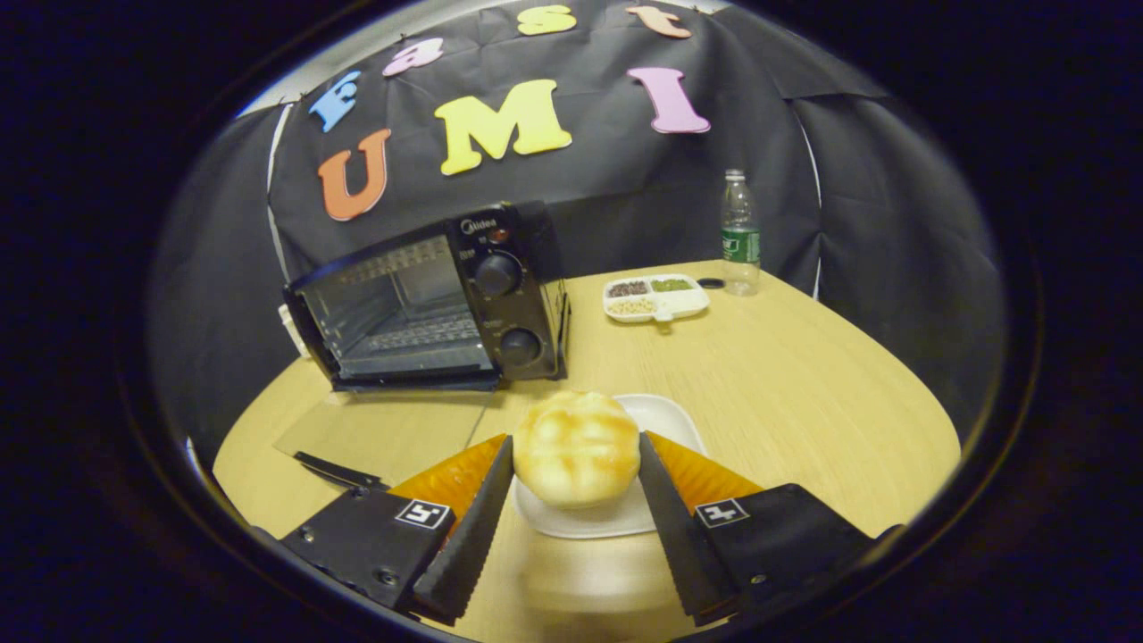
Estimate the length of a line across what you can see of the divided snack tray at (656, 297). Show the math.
Real size ≈ 17.3 cm
Opposite edges: (602, 301), (708, 295)
Size in pixels = √((708 − 602)² + (301 − 295)²) = 106 px
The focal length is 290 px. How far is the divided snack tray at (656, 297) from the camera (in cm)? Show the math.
Distance = focal length × real size ÷ size in pixels = 290 × 17.3 ÷ 106 = 47.3 cm
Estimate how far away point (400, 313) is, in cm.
44.8
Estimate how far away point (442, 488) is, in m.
0.085
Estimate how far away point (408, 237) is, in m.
0.215
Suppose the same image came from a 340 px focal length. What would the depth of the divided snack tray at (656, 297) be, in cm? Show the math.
Distance = focal length × real size ÷ size in pixels = 340 × 17.3 ÷ 106 = 55.5 cm
